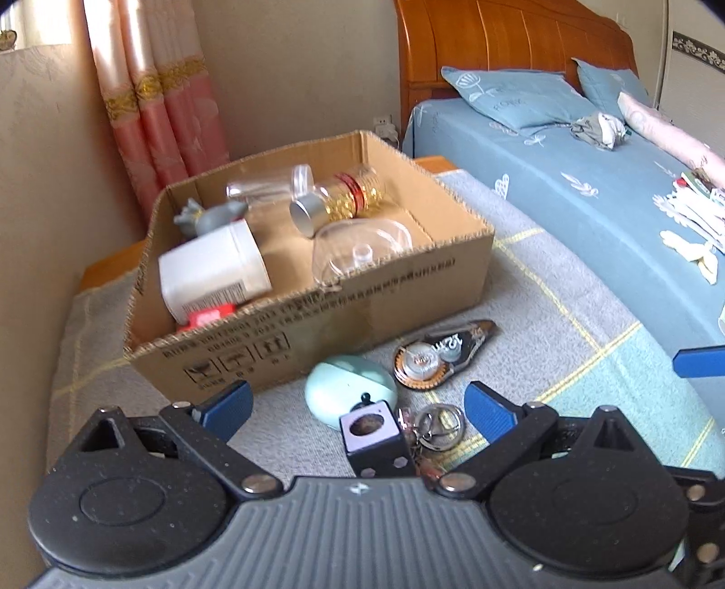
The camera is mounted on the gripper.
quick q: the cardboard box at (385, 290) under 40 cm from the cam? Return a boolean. true
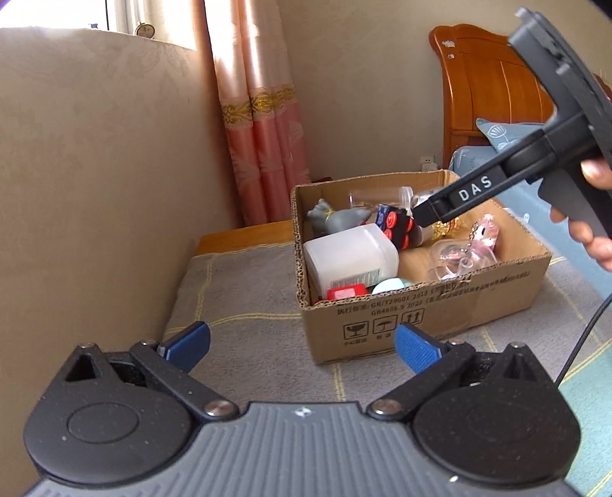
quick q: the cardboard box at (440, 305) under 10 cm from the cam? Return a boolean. false
